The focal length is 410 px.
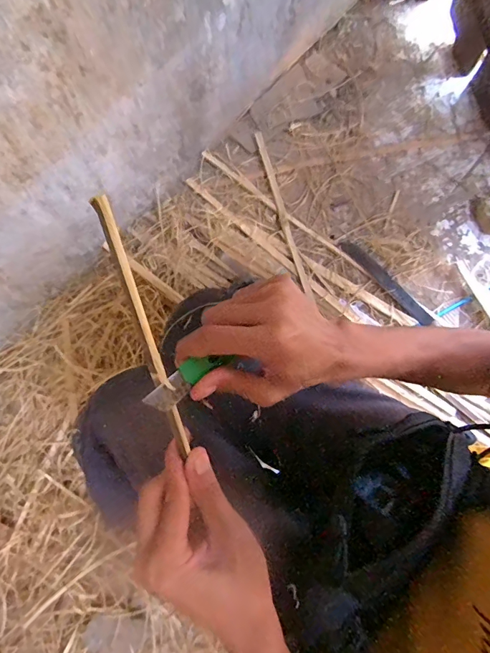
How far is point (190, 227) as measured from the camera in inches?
41.04

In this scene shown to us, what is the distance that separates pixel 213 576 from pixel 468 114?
4.293 feet

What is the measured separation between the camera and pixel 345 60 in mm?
1189

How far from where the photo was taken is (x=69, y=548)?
82.2 centimetres

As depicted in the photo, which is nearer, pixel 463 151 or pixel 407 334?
pixel 407 334

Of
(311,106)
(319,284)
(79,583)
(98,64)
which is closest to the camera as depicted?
(98,64)

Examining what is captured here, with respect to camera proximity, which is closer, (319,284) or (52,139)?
(52,139)

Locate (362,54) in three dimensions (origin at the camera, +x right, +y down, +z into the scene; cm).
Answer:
(34.3, -79.6, 120.4)

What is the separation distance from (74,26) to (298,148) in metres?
0.614

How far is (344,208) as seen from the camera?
3.530 feet

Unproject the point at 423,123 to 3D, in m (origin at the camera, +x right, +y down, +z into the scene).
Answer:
(0.493, -0.562, 1.139)

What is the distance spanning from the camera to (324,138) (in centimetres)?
111.2

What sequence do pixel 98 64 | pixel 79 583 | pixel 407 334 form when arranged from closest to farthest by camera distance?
pixel 407 334 → pixel 98 64 → pixel 79 583

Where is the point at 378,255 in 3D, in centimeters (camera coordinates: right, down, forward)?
(32.9, -17.6, 101.4)

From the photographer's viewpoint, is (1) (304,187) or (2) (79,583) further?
(1) (304,187)

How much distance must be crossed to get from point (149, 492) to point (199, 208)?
87.8 centimetres

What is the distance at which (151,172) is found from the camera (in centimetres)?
100.6

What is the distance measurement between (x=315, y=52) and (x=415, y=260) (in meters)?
0.690

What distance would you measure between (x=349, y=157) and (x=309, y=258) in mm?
325

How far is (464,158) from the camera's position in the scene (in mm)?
1089

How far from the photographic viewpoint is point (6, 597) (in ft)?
2.617

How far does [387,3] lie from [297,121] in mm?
548

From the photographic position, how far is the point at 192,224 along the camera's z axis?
1.050m
